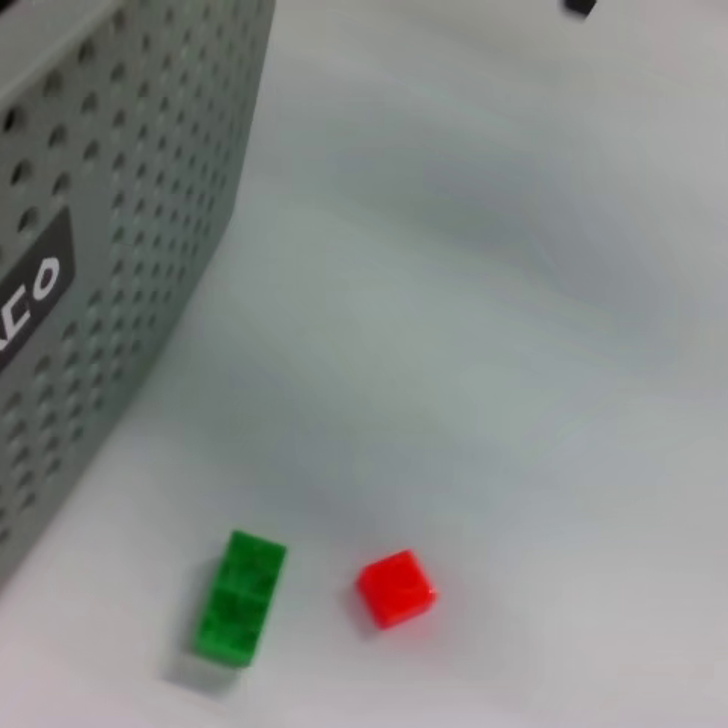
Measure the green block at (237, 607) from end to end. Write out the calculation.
Actual size ≈ 3.2 cm
Edge pixels: (220, 660), (260, 539)
Size in the image = sqrt((260 - 220)^2 + (660 - 539)^2) = 127 px
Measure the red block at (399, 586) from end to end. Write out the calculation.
Actual size ≈ 1.7 cm
Edge pixels: (367, 603), (424, 574)
Size in the image = sqrt((424 - 367)^2 + (603 - 574)^2) = 64 px
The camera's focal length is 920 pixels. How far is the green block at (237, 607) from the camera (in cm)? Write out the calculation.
Depth = focal length * actual size / size in the image = 920 * 3.2 / 127 = 23.2 cm
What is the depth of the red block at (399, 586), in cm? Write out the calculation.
Depth = focal length * actual size / size in the image = 920 * 1.7 / 64 = 24.4 cm
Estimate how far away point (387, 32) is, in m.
0.409
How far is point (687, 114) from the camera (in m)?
0.415
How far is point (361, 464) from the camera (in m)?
0.274
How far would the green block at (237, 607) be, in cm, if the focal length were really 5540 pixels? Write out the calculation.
Depth = focal length * actual size / size in the image = 5540 * 3.2 / 127 = 139.6 cm
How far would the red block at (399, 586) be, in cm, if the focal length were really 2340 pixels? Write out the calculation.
Depth = focal length * actual size / size in the image = 2340 * 1.7 / 64 = 62.2 cm
